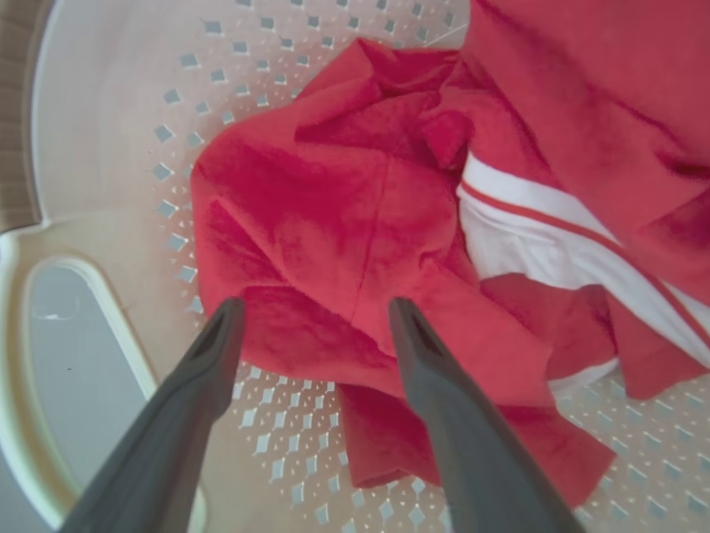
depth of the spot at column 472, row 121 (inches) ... 4.6
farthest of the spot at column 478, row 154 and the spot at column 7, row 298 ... spot at column 478, row 154
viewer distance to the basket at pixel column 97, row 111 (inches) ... 4.0
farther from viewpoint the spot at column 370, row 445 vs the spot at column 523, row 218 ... spot at column 370, row 445
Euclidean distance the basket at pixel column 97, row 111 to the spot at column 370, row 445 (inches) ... 6.4
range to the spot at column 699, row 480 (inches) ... 5.3
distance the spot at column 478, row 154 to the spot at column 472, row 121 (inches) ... 0.4
